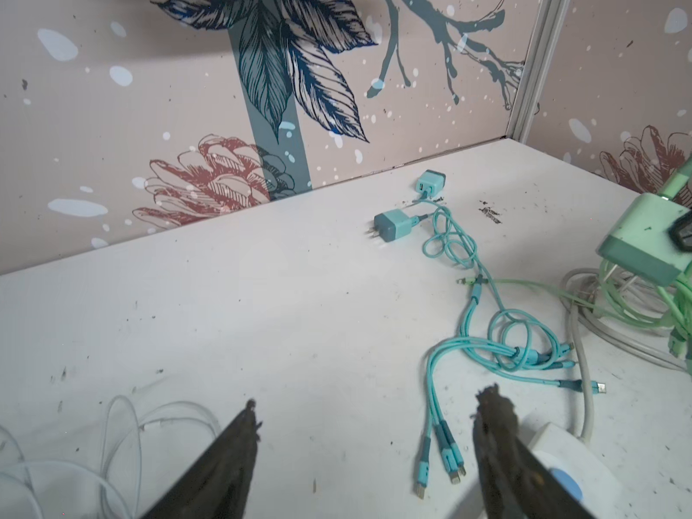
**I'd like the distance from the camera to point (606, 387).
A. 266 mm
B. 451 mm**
A

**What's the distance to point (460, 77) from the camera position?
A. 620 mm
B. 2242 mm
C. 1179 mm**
A

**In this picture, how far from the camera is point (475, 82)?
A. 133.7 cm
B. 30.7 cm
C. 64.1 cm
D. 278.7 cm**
C

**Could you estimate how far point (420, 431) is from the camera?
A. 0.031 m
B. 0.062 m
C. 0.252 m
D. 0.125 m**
C

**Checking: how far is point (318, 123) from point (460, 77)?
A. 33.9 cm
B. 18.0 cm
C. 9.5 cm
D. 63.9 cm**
A

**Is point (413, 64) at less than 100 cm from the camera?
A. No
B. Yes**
B

